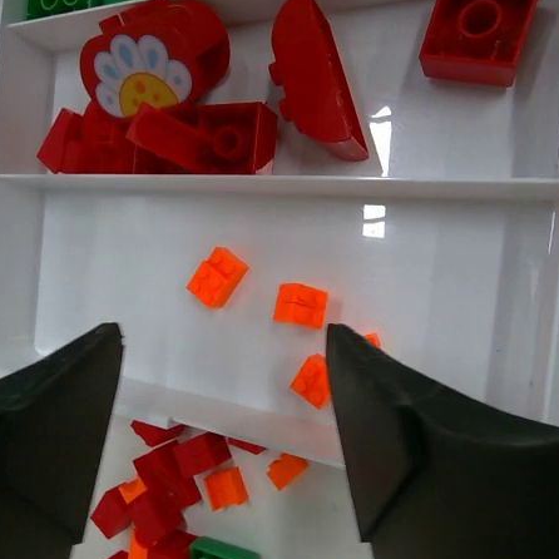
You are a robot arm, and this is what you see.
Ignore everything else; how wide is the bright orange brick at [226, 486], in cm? Probably around 1.8cm.
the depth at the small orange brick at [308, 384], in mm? Estimated at 207mm.
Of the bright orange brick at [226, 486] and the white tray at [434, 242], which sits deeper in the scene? The bright orange brick is the farther one.
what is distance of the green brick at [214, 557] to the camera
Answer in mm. 229mm or so.
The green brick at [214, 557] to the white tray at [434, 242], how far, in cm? The distance is about 17.4cm.
